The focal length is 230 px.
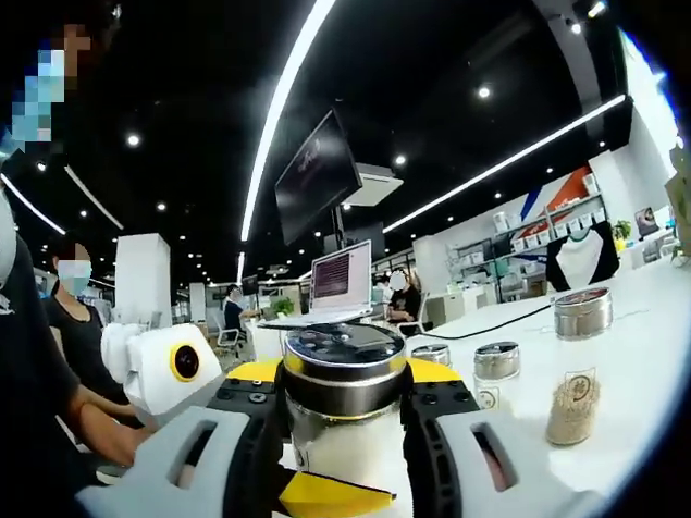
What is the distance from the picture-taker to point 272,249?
556.5 centimetres

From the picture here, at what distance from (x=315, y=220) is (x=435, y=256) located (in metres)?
5.061

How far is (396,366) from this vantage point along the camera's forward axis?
0.088 meters

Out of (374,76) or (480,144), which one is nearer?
(374,76)

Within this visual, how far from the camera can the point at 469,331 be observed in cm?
60.3

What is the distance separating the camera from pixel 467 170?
3612 mm

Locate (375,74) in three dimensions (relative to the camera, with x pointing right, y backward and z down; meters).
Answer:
(0.318, -1.797, -1.904)

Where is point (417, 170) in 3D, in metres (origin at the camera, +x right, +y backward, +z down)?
(1.231, -3.606, -1.519)

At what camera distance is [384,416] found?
0.082 meters

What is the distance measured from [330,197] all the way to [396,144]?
8.948ft

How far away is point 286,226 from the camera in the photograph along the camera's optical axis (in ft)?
3.557

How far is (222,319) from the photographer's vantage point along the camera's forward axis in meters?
3.354

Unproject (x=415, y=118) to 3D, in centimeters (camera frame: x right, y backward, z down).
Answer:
(89.4, -245.2, -180.4)

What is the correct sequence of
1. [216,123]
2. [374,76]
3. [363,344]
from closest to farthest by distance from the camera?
[363,344] < [374,76] < [216,123]

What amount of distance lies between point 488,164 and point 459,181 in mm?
707

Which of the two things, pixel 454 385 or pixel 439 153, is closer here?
pixel 454 385

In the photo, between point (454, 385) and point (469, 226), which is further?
point (469, 226)

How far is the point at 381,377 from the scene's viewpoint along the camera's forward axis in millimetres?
82

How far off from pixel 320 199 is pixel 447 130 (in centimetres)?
286.3

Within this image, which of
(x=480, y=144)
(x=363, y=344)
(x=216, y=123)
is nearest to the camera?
(x=363, y=344)

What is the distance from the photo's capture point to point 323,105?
217.5cm

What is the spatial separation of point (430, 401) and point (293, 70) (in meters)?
1.879

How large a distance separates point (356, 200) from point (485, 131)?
2.408m
